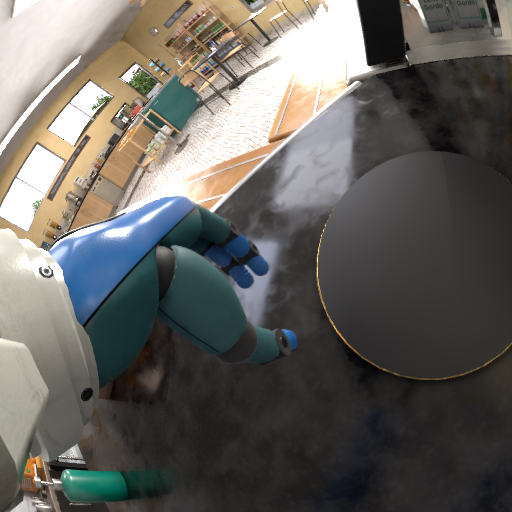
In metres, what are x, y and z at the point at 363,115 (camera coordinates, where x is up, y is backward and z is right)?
(0.200, -0.293, 0.153)

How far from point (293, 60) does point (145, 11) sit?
5.667 metres

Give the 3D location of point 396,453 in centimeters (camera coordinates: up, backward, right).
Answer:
(-15.2, -12.7, 10.8)

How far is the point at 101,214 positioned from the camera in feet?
15.755

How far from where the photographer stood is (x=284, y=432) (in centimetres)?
19.2

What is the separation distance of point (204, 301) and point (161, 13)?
826.1 centimetres

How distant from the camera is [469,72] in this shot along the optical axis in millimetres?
191

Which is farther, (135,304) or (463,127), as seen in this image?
(463,127)

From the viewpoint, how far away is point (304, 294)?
24.7 centimetres

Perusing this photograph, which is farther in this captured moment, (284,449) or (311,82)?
(311,82)

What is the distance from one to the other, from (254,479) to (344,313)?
0.642 ft

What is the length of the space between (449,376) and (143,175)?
5.493 meters

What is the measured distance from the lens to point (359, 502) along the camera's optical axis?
0.119m

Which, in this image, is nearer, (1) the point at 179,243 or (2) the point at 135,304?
(2) the point at 135,304

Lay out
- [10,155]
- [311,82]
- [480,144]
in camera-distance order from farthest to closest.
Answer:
[10,155], [311,82], [480,144]

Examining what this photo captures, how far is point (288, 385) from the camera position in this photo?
0.701ft

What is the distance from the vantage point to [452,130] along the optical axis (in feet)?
0.642

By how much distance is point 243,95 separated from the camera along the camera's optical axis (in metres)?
3.097

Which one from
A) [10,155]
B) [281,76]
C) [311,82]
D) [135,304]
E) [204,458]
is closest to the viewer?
[135,304]

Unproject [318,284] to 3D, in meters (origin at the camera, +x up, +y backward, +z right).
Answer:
(-0.027, -0.233, 0.060)

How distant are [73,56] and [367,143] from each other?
6446 mm

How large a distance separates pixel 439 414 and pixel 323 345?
0.122m

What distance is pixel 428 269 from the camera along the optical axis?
16.9 cm
